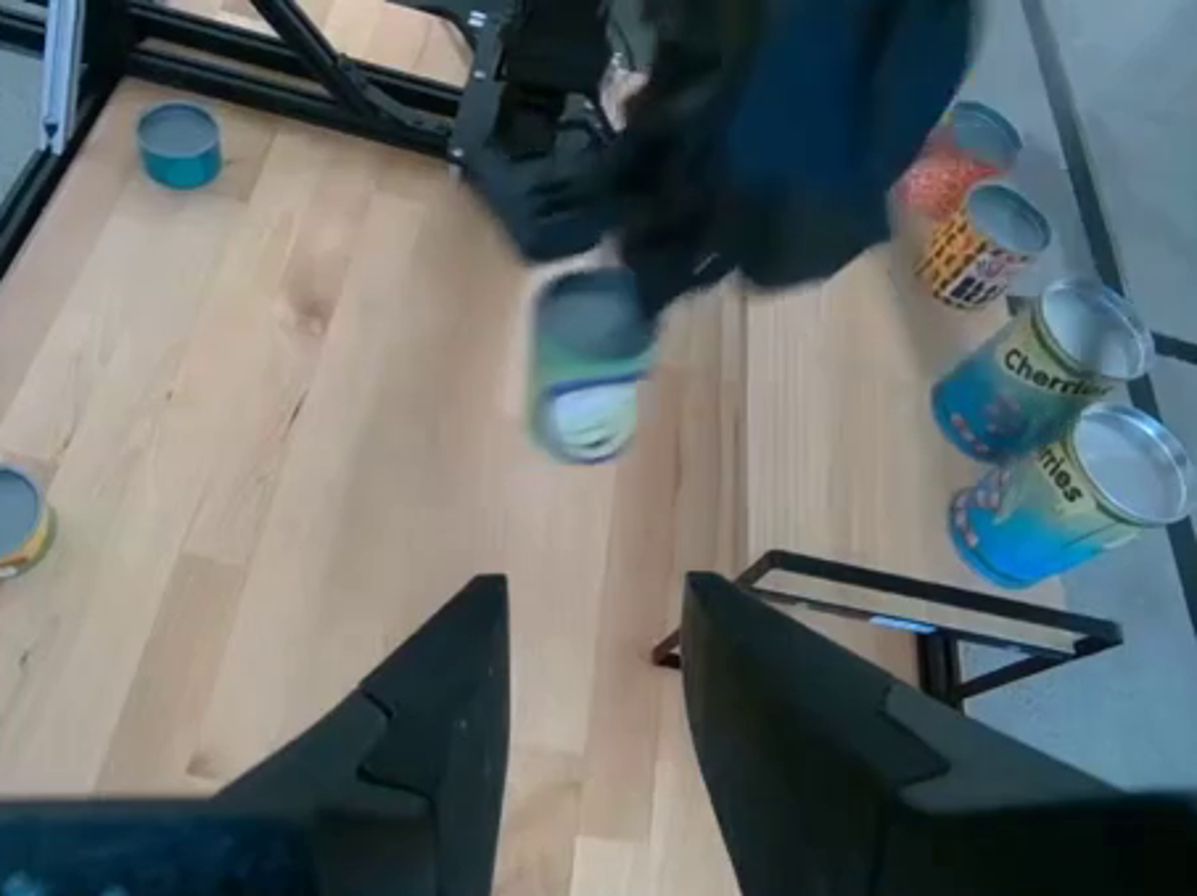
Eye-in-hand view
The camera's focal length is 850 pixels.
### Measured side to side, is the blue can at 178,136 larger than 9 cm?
No

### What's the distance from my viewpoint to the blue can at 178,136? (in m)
~0.673 m

